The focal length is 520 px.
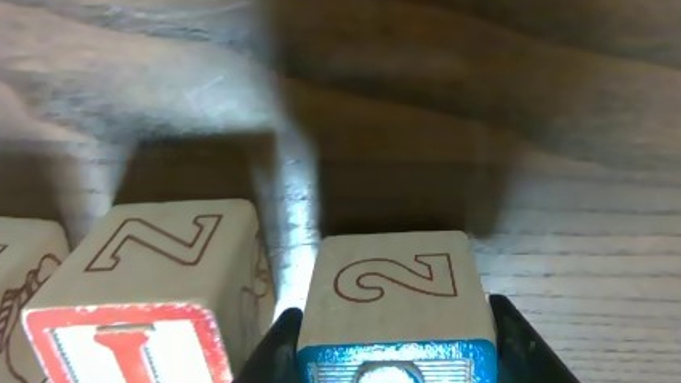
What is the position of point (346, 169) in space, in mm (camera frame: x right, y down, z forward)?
(1, -4, 100)

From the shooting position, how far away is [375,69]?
0.090m

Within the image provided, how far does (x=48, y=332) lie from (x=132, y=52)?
1.85 inches

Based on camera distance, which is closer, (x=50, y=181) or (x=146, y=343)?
(x=146, y=343)

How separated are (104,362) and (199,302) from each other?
0.78 inches

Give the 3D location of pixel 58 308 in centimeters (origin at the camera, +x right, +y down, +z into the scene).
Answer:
(-4.2, 1.7, 8.2)

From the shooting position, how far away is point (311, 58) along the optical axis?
0.090 meters

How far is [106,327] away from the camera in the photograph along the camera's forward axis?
83 millimetres

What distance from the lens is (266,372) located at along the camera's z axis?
74 millimetres

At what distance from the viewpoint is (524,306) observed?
11.4 centimetres

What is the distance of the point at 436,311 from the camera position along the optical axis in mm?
82

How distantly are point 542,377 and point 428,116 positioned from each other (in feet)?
0.157

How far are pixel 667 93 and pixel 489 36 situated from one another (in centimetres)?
3.5

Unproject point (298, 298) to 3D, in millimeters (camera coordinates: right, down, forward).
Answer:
(-9, 23, 117)

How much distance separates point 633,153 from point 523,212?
0.078ft

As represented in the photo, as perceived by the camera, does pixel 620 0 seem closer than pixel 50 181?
Yes

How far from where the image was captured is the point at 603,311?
0.114 metres

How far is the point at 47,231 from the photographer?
0.107 meters

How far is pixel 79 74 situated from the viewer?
0.095 metres

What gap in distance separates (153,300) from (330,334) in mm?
27
